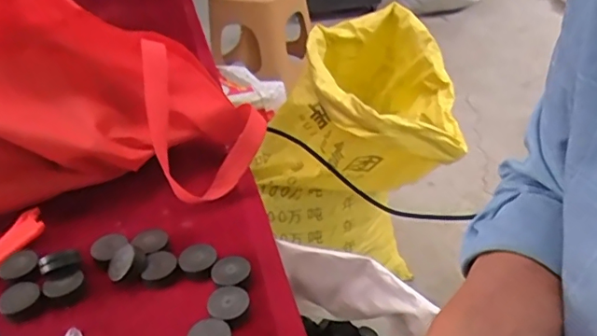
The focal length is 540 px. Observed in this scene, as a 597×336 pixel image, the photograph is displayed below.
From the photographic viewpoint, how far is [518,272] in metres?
0.326

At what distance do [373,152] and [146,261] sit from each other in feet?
1.971

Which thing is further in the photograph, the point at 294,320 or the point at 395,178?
the point at 395,178

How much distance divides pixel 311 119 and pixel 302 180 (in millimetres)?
131

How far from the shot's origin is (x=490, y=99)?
2.147m

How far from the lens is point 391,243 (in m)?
1.382

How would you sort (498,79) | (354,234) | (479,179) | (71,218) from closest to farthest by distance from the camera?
(71,218) → (354,234) → (479,179) → (498,79)

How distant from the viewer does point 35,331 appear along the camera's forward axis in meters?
0.433

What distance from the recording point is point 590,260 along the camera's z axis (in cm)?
30.4

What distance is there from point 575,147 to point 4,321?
0.430 meters

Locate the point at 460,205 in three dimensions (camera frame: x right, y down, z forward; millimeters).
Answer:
(514, 120, 1723)

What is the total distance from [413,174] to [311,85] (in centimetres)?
28.9

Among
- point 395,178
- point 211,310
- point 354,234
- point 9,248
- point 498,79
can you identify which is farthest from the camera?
point 498,79

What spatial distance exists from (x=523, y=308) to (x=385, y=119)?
2.119 feet

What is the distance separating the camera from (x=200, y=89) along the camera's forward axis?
23.04 inches

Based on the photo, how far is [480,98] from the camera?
2.164 metres

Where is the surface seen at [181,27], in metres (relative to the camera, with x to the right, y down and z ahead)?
(-0.272, -0.326, 1.260)

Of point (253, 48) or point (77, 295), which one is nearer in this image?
point (77, 295)

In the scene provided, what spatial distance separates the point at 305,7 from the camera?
2.093 meters

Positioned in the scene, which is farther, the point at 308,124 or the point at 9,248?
the point at 308,124

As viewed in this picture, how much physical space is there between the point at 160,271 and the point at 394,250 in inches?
39.20

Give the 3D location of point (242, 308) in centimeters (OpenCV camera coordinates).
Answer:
(-4.4, 11.1, 43.1)

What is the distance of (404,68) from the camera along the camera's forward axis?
4.024 feet
